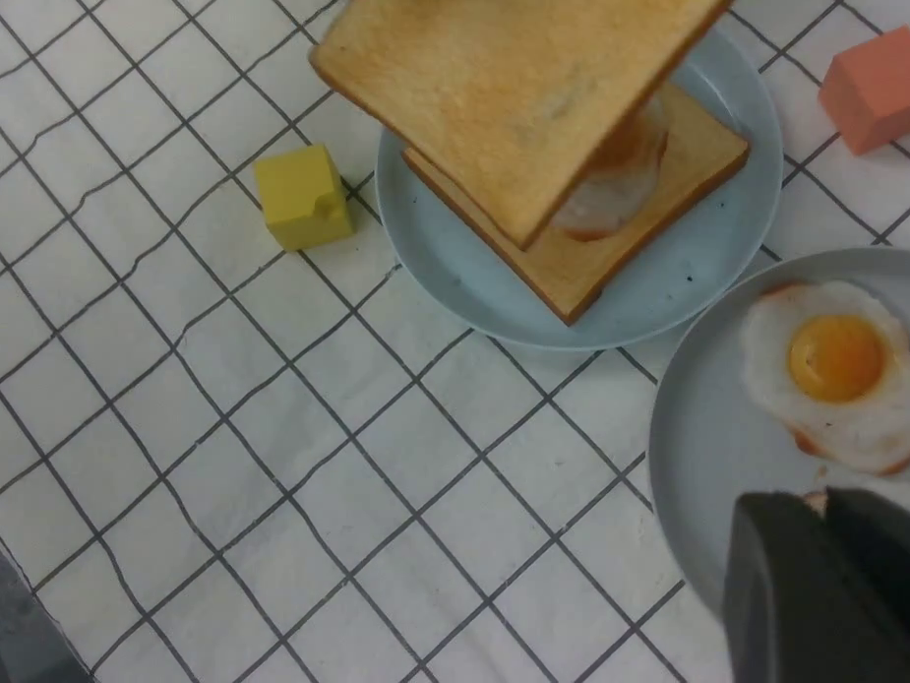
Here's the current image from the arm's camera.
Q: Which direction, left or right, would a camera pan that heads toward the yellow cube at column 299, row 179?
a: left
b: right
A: a
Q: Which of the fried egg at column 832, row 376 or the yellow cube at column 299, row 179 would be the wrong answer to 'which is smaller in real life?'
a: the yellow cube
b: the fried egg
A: b
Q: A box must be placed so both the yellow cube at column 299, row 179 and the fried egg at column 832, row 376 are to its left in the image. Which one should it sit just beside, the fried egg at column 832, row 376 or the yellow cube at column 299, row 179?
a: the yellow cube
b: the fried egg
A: b
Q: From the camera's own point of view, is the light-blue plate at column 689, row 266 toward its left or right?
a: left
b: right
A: b
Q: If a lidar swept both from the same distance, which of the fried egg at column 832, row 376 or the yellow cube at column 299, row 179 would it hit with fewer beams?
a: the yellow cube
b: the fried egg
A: a
